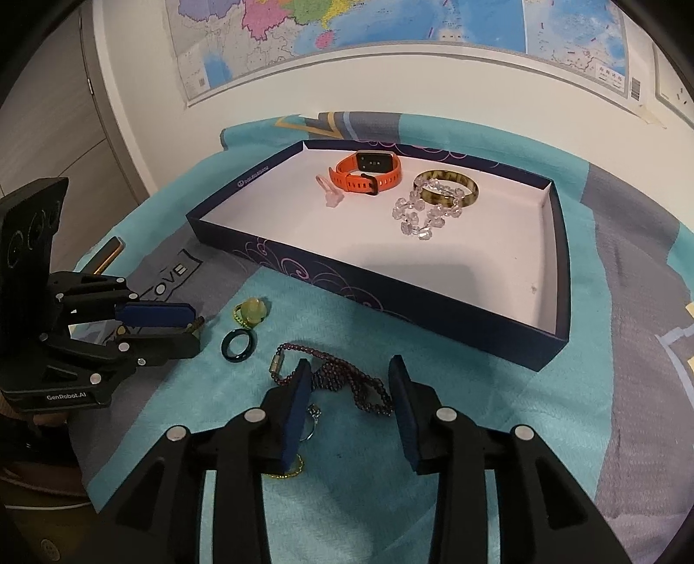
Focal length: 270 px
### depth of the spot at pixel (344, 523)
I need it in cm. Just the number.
8

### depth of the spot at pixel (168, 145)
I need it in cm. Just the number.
69

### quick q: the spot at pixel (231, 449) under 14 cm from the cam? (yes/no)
Yes.

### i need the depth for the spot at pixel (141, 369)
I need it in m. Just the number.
0.15

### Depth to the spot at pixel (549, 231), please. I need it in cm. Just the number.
16

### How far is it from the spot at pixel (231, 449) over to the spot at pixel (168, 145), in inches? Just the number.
43

